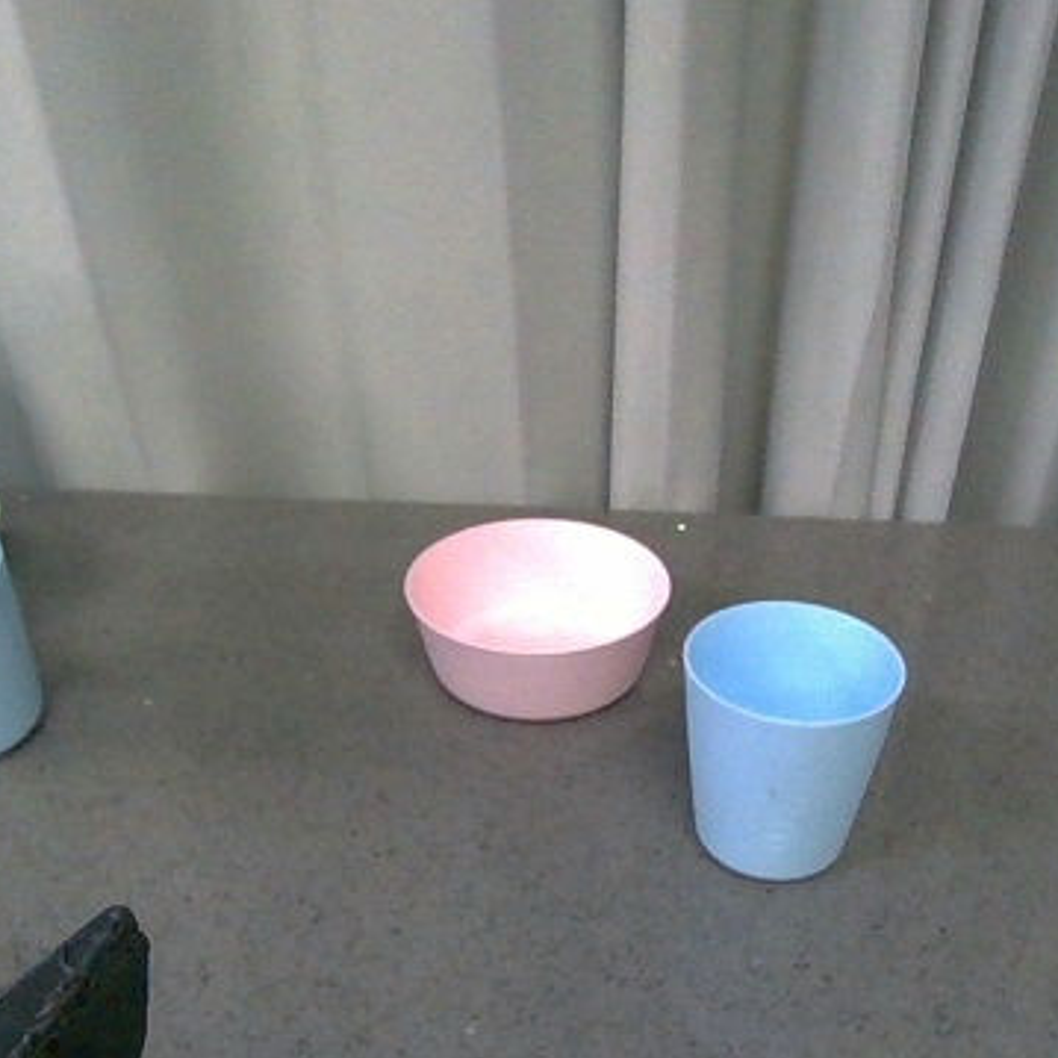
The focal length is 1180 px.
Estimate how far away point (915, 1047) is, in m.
0.377
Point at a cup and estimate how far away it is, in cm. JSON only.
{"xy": [797, 685], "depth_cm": 45.7}
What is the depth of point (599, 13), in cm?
55.1
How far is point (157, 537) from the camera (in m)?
0.677
